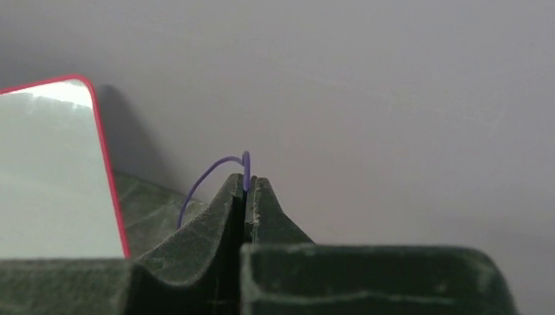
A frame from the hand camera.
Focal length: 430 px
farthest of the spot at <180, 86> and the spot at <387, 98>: The spot at <180, 86>.
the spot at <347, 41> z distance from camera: 37.4 cm.
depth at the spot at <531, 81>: 33.7 cm.
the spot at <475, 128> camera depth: 38.9 cm.
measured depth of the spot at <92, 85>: 52.6 cm.
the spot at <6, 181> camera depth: 52.0 cm.
